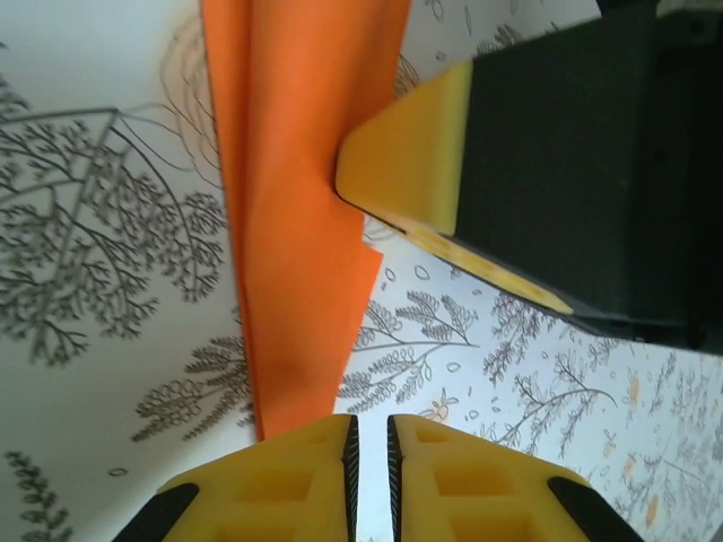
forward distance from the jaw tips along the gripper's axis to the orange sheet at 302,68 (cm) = 3.6
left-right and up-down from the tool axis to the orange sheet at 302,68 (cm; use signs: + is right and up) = [-1.6, 7.0]
